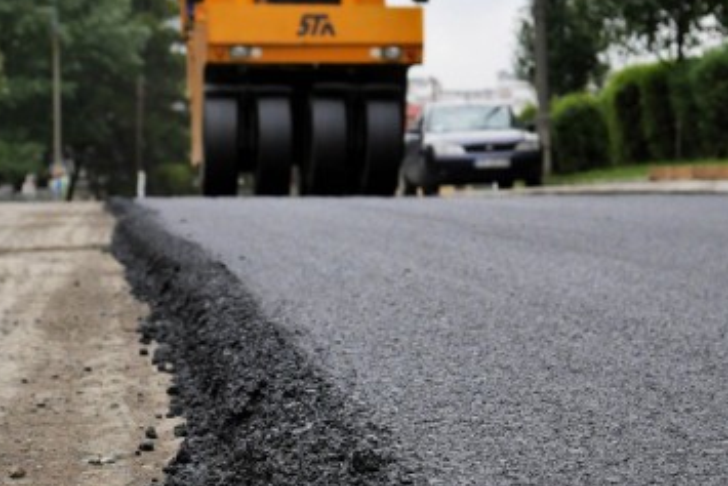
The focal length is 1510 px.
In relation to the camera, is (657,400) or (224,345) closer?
(657,400)

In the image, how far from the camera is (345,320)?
4342 mm

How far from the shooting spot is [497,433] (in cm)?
270

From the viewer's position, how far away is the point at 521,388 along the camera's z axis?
318 centimetres

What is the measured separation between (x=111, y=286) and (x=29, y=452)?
3.55 metres

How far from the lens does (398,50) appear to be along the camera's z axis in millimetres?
15991

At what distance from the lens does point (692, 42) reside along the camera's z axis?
28110mm

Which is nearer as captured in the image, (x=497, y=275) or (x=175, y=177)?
(x=497, y=275)

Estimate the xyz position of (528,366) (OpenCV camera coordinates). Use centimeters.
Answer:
(38, 28, 348)

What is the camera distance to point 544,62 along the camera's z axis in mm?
27672

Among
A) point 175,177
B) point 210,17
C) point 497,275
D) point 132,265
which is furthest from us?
point 175,177

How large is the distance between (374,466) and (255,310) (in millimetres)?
2160

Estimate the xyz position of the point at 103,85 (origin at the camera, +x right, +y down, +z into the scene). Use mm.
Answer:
(-10724, -6502, 61903)

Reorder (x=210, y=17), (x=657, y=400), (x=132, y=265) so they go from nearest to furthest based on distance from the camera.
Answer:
(x=657, y=400)
(x=132, y=265)
(x=210, y=17)

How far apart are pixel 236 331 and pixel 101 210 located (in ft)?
33.7

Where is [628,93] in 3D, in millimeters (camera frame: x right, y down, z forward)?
(5000, -2832, 28669)

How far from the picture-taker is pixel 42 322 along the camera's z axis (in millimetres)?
5682

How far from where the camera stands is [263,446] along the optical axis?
2.97 meters

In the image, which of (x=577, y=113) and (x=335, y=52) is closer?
(x=335, y=52)

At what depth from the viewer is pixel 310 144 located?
16.6 m

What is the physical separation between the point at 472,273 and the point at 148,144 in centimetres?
6396

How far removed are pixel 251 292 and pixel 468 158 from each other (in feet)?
57.3

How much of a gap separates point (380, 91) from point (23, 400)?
494 inches
